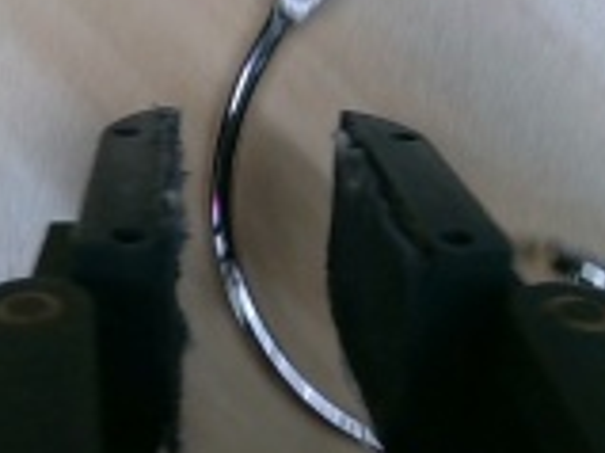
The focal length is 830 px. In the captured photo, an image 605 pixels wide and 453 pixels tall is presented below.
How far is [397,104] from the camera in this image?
121 millimetres

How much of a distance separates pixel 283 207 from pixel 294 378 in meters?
0.03

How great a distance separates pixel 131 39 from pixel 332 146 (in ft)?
0.11

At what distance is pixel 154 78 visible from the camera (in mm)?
114

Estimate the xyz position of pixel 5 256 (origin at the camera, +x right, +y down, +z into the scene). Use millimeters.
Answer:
(-43, 5, 116)

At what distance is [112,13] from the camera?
0.366ft

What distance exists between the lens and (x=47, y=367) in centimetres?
6.3

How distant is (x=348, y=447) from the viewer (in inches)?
5.33

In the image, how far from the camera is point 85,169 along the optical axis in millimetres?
116

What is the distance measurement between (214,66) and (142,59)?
0.034ft

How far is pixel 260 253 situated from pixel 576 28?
2.19 inches

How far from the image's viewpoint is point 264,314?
12.6cm

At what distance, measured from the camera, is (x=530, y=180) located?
0.416 feet

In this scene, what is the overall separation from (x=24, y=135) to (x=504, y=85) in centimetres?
6.9

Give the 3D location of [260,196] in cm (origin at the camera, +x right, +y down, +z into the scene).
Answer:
(-0.6, -0.4, 12.0)

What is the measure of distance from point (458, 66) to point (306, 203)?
0.03 meters

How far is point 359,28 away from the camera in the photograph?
0.12m

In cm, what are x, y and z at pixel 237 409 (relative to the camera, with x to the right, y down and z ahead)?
(-1.0, 2.8, 13.1)
